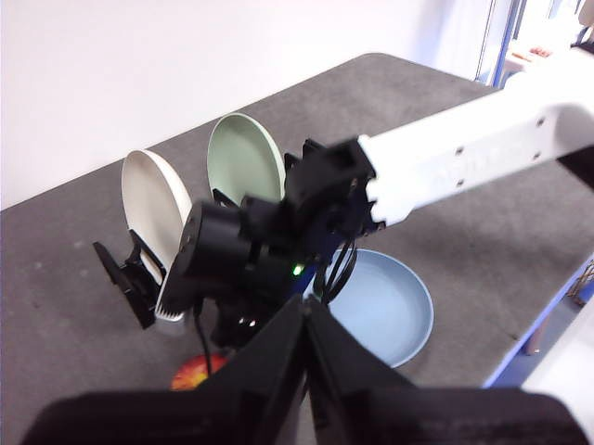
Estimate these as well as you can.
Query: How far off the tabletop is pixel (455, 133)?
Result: 30 cm
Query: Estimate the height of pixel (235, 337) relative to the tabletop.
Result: 13 cm
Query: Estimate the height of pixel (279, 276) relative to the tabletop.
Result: 21 cm
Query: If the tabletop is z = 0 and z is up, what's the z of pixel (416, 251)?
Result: 0 cm
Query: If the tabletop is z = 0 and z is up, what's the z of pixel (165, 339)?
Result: 0 cm
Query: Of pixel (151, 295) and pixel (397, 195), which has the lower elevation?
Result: pixel (151, 295)
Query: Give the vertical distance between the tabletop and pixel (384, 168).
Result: 29 cm
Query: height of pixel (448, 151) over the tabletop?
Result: 29 cm
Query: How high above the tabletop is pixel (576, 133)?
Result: 29 cm
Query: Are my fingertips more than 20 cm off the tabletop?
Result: yes
